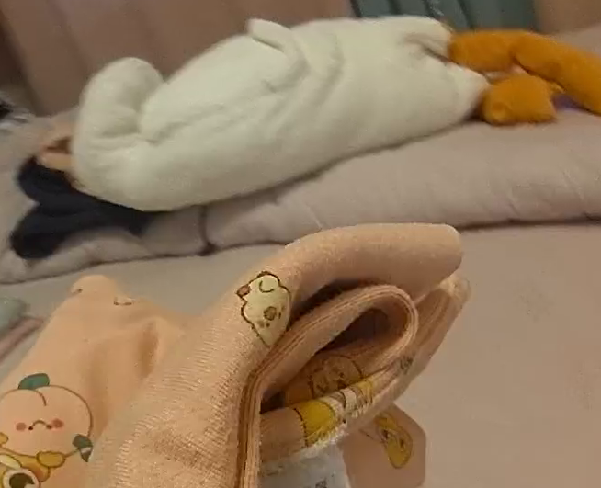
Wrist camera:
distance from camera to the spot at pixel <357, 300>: 11.1 centimetres
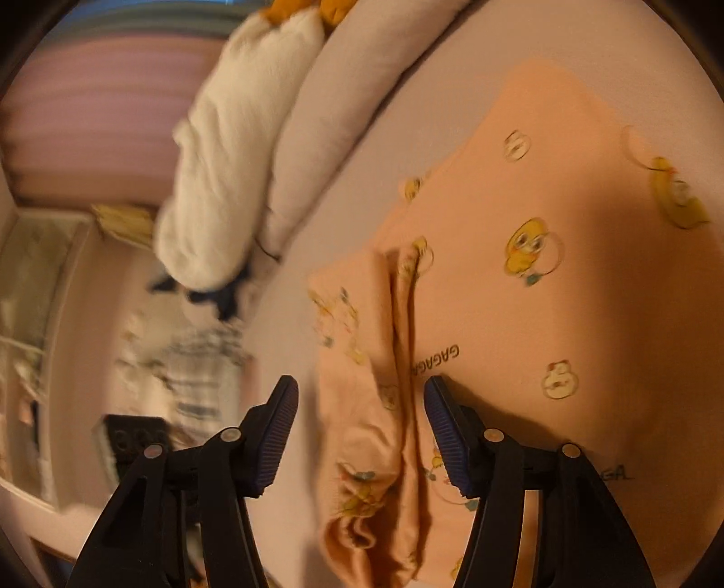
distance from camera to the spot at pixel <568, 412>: 6.7 centimetres
